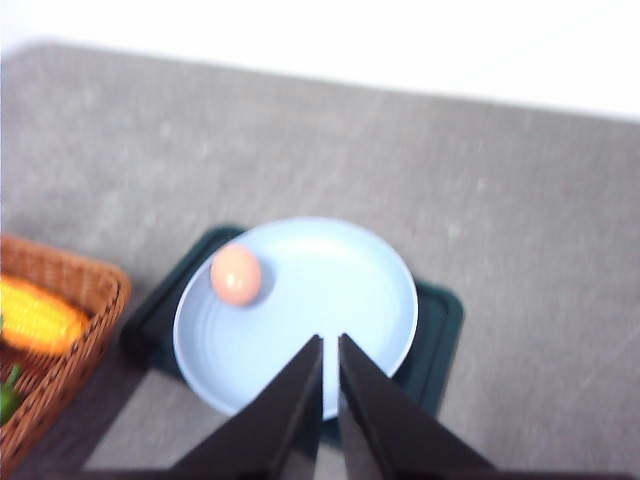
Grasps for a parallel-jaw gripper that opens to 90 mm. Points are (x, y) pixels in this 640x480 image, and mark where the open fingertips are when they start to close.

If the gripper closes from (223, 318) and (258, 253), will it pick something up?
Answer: Yes

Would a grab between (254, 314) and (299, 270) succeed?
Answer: No

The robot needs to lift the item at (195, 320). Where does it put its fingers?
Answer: [[175, 304], [270, 299]]

